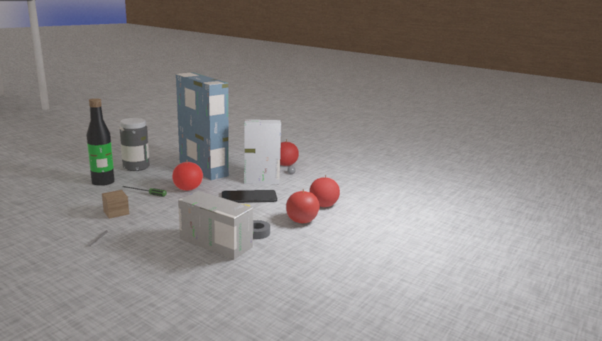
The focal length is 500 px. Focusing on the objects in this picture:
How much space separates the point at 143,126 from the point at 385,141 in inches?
34.77

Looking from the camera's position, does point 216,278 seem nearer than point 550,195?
Yes

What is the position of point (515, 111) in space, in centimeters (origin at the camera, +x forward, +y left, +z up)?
(244.9, -105.7, 29.2)

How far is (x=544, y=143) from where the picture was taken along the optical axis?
1938mm

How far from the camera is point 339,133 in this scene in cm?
194.1

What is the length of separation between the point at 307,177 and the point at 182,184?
1.215ft

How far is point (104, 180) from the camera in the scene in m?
1.348

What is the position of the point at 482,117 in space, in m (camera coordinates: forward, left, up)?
(2.292, -0.835, 0.244)

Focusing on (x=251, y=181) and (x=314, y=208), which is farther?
(x=251, y=181)

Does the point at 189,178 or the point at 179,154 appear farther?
the point at 179,154

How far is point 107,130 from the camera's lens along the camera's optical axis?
1.325 metres

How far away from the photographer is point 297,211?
115.4 centimetres

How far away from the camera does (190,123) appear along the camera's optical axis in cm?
144.5

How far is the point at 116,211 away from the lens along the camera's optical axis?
3.853 feet

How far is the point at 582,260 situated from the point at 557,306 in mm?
224

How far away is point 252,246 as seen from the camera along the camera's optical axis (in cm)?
107.1

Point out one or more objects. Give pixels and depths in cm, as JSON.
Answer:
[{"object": "bottle", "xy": [99, 146], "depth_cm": 131.4}, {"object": "box", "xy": [216, 224], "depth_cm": 102.0}, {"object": "phone", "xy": [250, 196], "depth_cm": 130.9}]

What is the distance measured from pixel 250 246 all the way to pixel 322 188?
27.1 cm
